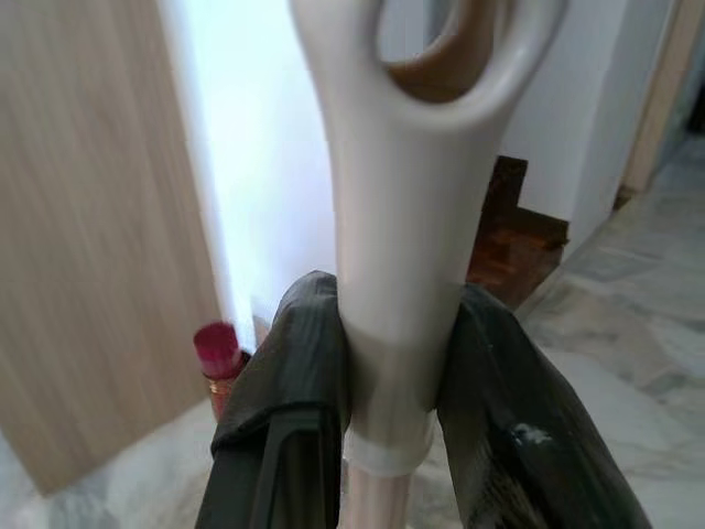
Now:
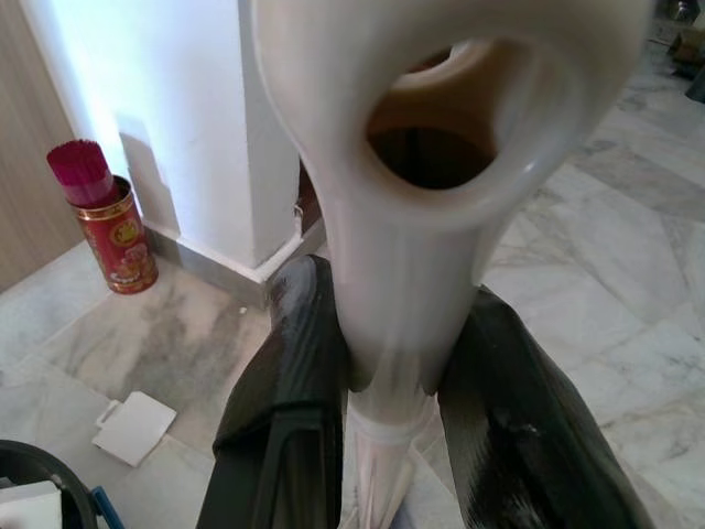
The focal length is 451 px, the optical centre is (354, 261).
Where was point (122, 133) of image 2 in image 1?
[254, 316]
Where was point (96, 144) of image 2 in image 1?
[232, 328]
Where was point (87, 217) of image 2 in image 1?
[215, 389]
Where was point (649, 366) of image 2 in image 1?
out of view
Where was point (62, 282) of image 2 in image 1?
[185, 437]
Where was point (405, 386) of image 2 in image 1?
on the gripper
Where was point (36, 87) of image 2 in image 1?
[200, 276]
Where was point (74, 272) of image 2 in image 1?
[197, 428]
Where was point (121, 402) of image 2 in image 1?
out of view
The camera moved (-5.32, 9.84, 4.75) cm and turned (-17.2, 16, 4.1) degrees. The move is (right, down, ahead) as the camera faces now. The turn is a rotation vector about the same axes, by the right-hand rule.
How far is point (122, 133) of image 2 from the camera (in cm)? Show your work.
Same point in image 1: (254, 316)
Lens distortion: small
Without the rotation = (254, 316) rotated by (17.2, -16, -4.1) degrees = (107, 190)
Parallax in y = 190 − 133 = 57 px
Pixels from centre = 190 − 261 = -71 px
Depth = (focal length × move down − pixels from centre × move ahead) / parallax = (451 × 9.84 − (-71) × 4.75) / 57 = (4437.84 − (-337.25)) / 57 = 4775.09 / 57 = 83.8 cm
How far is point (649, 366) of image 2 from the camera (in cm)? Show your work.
Same point in image 1: out of view, so can't triangulate
Depth by eye ≈ 98.7 cm
